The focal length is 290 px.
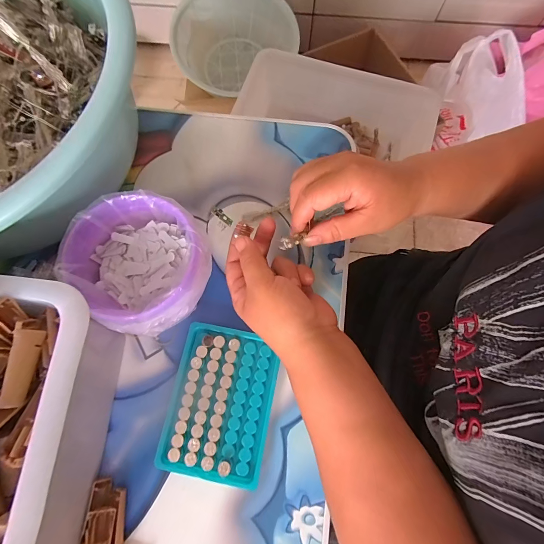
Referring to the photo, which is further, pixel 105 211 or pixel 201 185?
pixel 201 185

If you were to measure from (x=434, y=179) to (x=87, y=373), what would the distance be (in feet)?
1.199

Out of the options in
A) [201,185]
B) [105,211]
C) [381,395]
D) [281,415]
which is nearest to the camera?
[381,395]

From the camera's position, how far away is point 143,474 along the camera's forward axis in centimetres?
27.5

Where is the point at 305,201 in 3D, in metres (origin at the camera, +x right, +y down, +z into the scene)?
(0.027, -0.058, 0.241)

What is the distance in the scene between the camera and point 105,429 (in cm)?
28.2

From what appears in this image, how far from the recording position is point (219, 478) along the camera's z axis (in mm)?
259

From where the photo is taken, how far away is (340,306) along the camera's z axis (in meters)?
0.307

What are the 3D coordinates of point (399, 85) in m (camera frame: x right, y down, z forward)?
(0.253, -0.370, 0.581)

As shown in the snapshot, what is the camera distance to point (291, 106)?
66.9 cm

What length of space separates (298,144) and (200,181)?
0.421 feet

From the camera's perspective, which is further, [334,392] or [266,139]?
[266,139]

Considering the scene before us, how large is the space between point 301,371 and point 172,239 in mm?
158

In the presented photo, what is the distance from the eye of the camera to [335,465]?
0.661 feet

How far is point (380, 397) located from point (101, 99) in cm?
32.8

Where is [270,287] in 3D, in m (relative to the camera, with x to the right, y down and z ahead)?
(-0.001, 0.012, 0.230)

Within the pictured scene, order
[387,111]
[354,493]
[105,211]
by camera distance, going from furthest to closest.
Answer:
[387,111], [105,211], [354,493]

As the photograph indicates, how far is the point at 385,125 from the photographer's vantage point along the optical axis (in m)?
0.650

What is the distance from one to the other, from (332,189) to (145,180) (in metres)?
0.237

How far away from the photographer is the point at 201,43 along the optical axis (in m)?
0.895

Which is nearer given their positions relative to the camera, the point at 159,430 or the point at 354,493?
the point at 354,493

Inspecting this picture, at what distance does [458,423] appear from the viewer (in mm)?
199

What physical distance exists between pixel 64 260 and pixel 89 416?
0.147 meters
